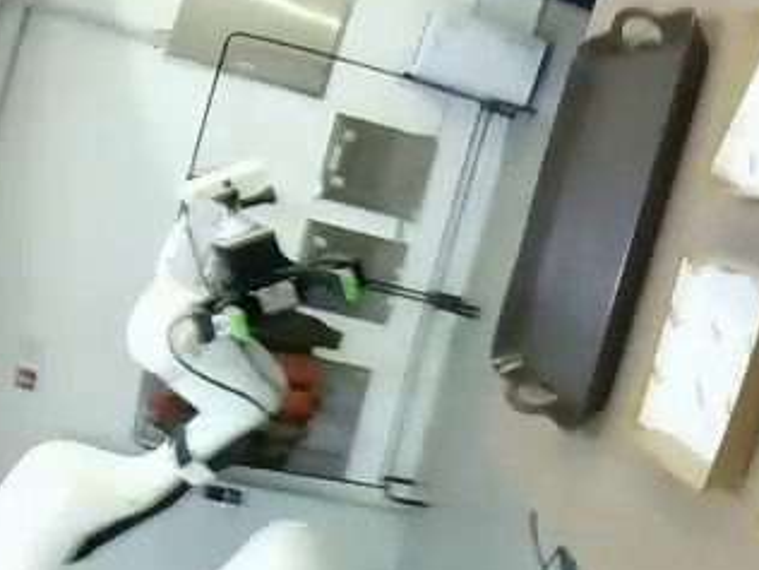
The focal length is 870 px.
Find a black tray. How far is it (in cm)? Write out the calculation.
Pixel: (635, 78)
Edge pixels: (536, 413), (653, 16)
Size in pixels = √((653 - 536)² + (413 - 16)²) = 414 px
Real size ≈ 41.3 cm
Depth = focal length × real size / size in pixels = 870 × 41.3 / 414 = 86.8 cm
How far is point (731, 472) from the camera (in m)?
0.55
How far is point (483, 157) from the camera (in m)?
4.18
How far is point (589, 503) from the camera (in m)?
0.74
